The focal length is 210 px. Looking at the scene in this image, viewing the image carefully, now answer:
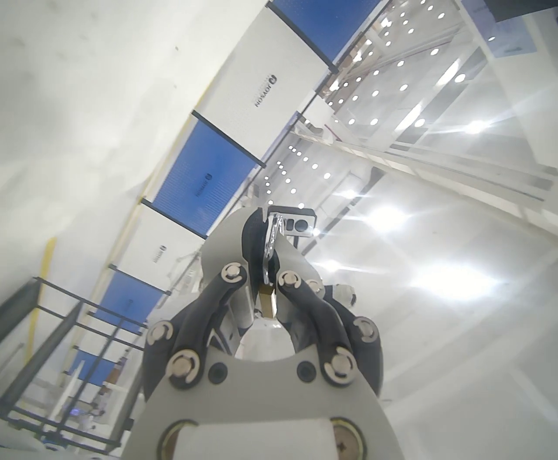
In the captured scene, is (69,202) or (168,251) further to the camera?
(168,251)

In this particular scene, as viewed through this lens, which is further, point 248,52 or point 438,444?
point 438,444

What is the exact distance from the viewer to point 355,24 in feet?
7.213

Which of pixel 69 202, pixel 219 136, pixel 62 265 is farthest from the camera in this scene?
pixel 219 136

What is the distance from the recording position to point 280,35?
2.234m

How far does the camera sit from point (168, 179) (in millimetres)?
3081

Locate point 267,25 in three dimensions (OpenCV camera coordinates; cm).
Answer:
(-3.5, -228.4, 218.8)

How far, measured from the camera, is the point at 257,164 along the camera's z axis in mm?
2991

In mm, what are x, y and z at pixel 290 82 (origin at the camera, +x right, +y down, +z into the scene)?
(248, -1782, 2465)

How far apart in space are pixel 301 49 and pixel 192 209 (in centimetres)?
258.5

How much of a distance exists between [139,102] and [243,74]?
276.9 centimetres

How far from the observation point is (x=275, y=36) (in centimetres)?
224.3

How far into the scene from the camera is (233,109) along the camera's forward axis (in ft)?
8.552

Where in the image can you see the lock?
(268, 300)

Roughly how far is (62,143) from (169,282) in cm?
464.8

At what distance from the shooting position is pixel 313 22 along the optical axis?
7.171 ft

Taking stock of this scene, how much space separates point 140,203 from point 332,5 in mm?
3682

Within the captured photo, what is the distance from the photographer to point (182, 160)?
9.637ft
